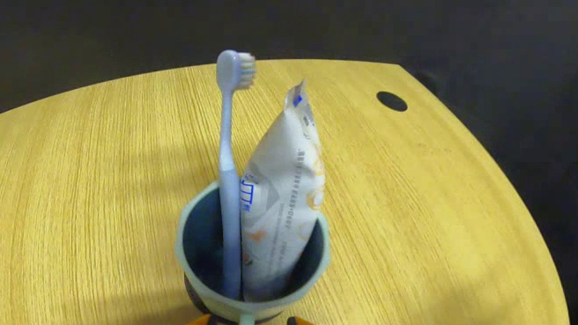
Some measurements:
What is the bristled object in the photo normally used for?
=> Cleaning teeth
How much distance separates the camera from the surface at x=122, y=16 (centimetres)? Answer in a sentence.
=> Seen from the camera, the surface at x=122, y=16 lies at a depth of 25.8 cm.
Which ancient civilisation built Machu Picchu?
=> The Inca
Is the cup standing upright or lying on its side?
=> Standing upright
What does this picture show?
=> A cup holding a light blue toothbrush and a mostly white tube stands on a wood-grain tabletop, seen from above.
Which of the wooden desktop @ x=41, y=233 and the pale green cup @ x=217, y=303 is at the greater distance from the camera? Answer in a sentence.
=> Of the pair the wooden desktop @ x=41, y=233 and the pale green cup @ x=217, y=303, the one farther out is the wooden desktop.
